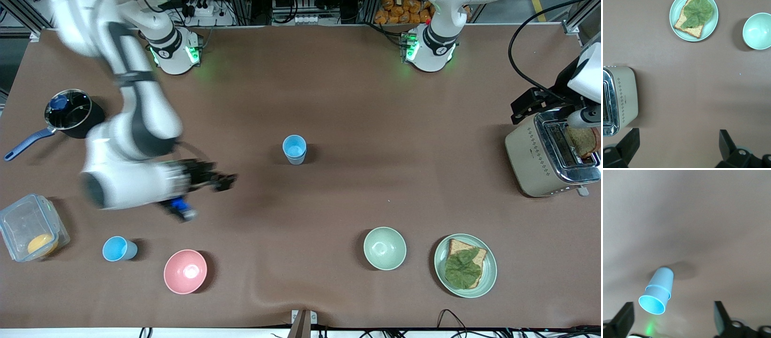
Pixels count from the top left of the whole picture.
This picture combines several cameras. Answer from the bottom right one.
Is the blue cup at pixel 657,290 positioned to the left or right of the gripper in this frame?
left
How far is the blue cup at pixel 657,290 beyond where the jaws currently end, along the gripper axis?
22.6 centimeters
